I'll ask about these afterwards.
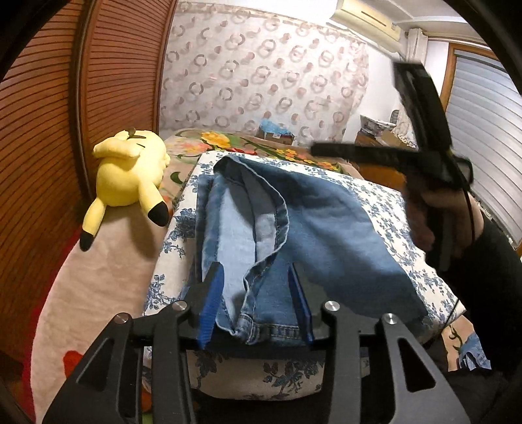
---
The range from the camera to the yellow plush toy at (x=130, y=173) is 45.9cm.
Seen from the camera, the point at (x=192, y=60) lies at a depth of 142.2cm.
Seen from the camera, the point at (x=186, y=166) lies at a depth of 80.9cm.
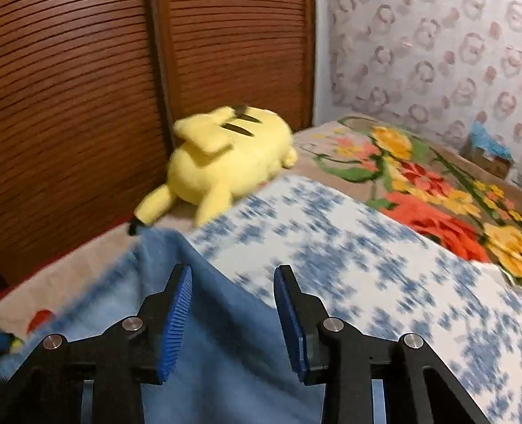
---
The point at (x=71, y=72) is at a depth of 42.7cm.
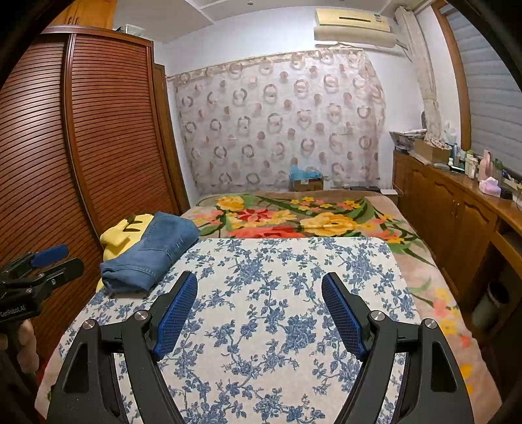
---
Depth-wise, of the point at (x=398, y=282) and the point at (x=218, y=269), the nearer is the point at (x=398, y=282).
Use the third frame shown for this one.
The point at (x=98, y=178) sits 58.1cm from the camera.
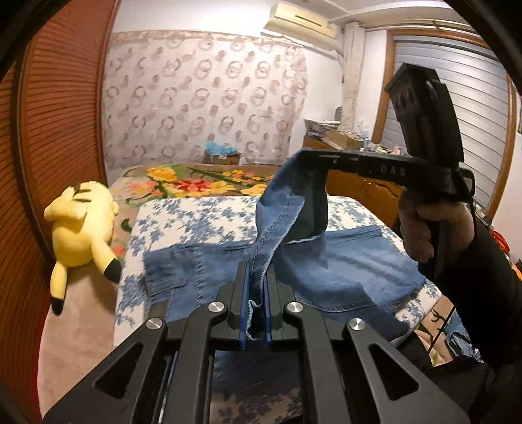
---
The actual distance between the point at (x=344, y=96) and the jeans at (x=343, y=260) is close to 221.6cm.
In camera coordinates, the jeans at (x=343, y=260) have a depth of 35.0cm.
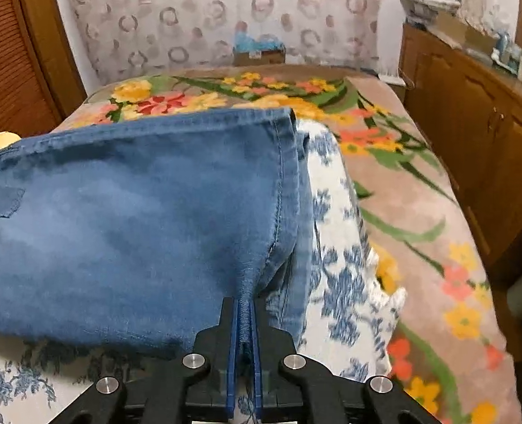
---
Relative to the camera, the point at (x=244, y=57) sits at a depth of 156.4cm.
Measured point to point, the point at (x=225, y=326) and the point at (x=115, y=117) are 103.8cm apart.
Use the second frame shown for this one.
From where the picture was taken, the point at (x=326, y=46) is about 181.1cm away.
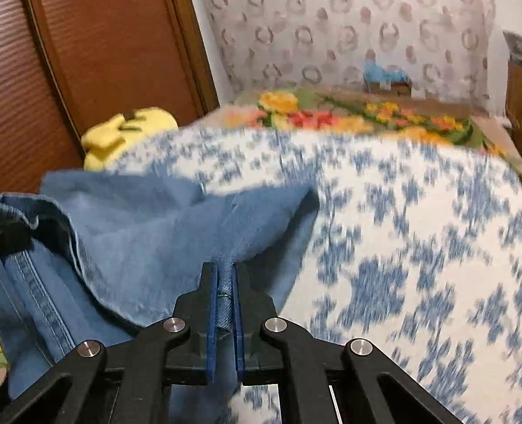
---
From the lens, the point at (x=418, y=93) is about 170.2cm away.
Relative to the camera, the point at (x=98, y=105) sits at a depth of 76.6cm.
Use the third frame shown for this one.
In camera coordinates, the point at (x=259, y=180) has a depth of 182.2cm.
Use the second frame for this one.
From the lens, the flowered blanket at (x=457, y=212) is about 75.6cm away.
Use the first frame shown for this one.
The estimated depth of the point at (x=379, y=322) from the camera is 6.3cm.
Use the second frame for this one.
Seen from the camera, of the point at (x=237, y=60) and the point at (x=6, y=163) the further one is the point at (x=237, y=60).
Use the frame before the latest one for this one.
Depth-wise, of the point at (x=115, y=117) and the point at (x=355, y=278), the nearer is the point at (x=355, y=278).
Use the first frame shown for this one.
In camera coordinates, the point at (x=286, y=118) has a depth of 190.9cm.
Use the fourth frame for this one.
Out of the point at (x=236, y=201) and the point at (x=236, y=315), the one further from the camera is the point at (x=236, y=201).
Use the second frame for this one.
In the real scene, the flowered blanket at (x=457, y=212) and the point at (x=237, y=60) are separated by 83.9cm, point to point.
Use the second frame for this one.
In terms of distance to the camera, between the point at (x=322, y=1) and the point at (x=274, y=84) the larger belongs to the point at (x=322, y=1).
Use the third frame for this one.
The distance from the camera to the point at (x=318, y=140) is 155.7cm.
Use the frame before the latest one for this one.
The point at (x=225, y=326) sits 9.3cm from the camera.
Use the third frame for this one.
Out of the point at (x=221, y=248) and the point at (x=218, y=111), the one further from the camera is the point at (x=218, y=111).
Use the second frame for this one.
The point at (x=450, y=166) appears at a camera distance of 98.9cm.
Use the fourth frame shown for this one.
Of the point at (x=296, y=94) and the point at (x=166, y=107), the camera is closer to the point at (x=166, y=107).
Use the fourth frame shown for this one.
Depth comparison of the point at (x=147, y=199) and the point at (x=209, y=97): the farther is the point at (x=209, y=97).
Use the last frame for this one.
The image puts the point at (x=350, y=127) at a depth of 101.2cm.
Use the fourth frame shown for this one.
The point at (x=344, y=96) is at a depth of 180.0cm.
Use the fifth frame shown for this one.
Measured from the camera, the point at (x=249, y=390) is 12.4cm away.
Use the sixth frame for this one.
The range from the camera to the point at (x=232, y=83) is 218.2cm.
